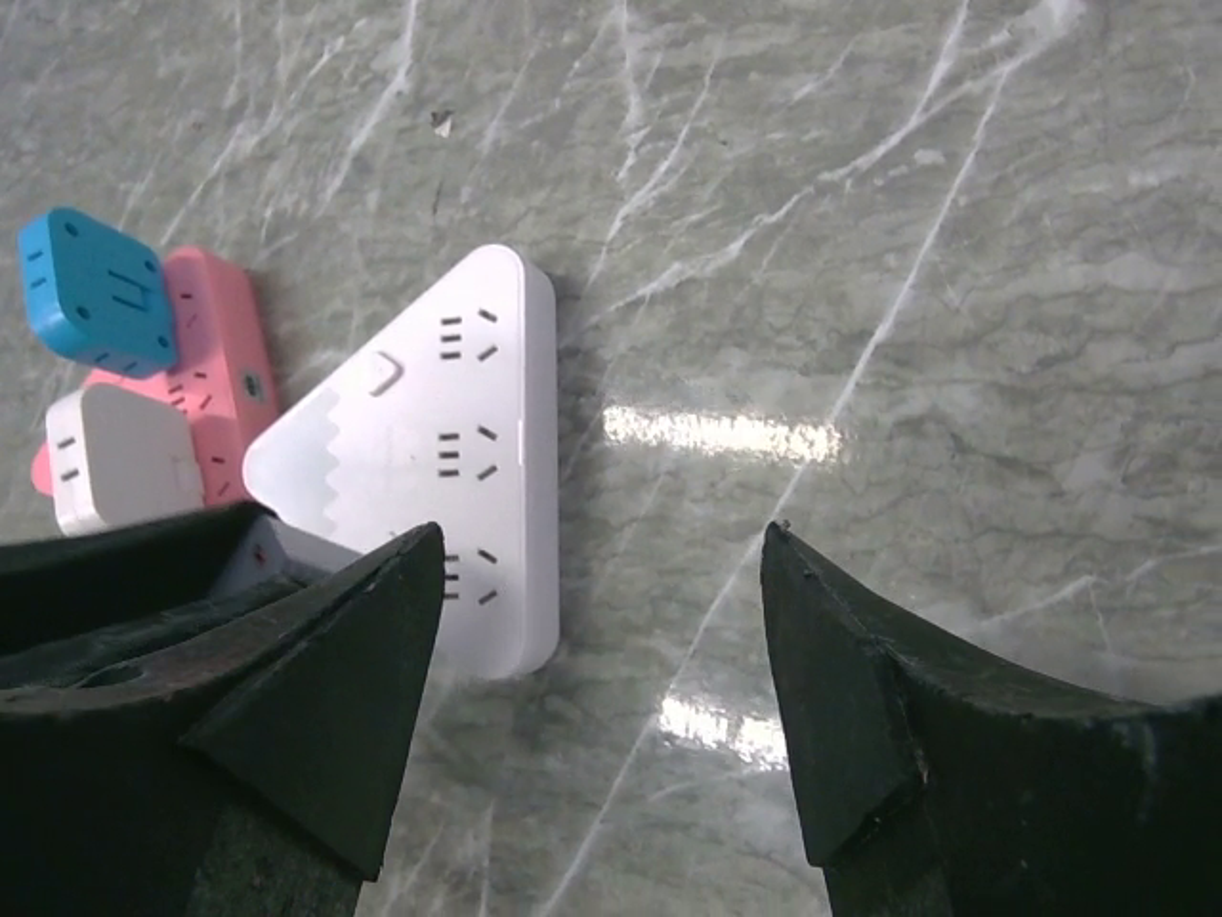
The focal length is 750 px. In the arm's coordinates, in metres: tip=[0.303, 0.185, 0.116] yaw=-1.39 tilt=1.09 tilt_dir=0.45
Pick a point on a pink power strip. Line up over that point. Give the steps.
Pink power strip: pixel (218, 383)
Where the gripper would land: (763, 555)
Offset right in the picture ≈ -0.231 m
Offset up in the picture ≈ 0.076 m
Picture right, in the arm's axes = (cos(yaw), sin(yaw)) = (cos(-1.39), sin(-1.39)) = (0.180, -0.984)
Picture up, in the arm's axes = (-sin(yaw), cos(yaw)) = (0.984, 0.180)
Move = offset right × picture right + offset up × picture up = -0.231 × (0.180, -0.984) + 0.076 × (0.984, 0.180) = (0.033, 0.241) m
Goal = tip + move = (0.303, 0.185) + (0.033, 0.241) = (0.336, 0.426) m
Distance to move = √(0.033² + 0.241²) = 0.243 m
Lined up before the move (within 0.02 m)? 0.243 ≥ 0.02, so no
